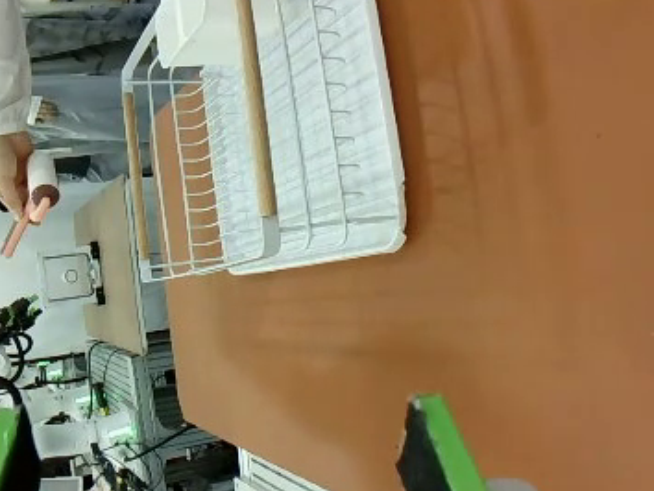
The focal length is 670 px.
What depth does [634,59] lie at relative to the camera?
383 mm

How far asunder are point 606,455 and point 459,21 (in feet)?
1.15

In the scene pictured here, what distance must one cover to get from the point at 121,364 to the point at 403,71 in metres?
1.75

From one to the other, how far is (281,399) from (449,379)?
1.209 feet

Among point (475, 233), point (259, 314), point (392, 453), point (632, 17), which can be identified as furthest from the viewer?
point (259, 314)

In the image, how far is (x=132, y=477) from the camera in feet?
6.89

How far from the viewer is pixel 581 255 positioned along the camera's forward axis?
0.44 m

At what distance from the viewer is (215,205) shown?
3.387 ft

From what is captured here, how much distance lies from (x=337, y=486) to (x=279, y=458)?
6.82 inches

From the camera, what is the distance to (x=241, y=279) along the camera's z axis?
3.266ft

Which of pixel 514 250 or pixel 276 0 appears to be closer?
pixel 514 250

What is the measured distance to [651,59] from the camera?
1.222 ft

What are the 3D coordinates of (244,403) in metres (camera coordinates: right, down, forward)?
(-0.126, 0.249, 1.029)

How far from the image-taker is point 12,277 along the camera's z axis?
9.268 ft

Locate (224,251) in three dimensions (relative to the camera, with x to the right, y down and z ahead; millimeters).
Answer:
(-154, 10, 1004)

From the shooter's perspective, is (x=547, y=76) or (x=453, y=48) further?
(x=453, y=48)

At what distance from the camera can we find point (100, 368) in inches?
92.25
